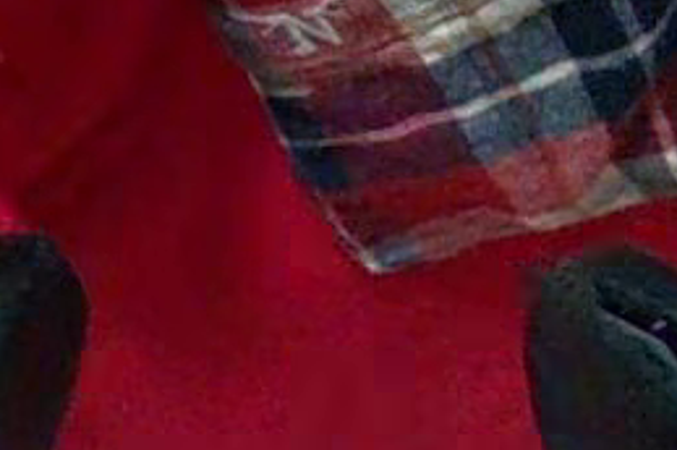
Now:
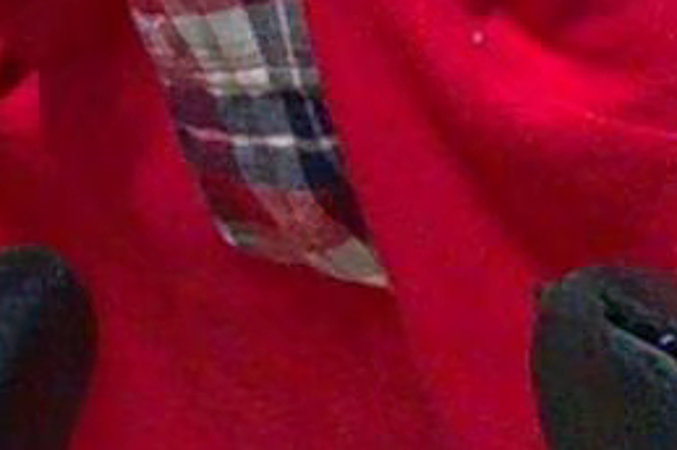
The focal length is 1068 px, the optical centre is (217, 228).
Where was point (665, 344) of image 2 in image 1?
on the gripper
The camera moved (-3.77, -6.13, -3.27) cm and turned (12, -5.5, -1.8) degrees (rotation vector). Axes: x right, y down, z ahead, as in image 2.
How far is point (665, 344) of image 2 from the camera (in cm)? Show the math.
Match in image 1: it moves with the camera, so can't triangulate
Estimated depth ≈ 7.9 cm
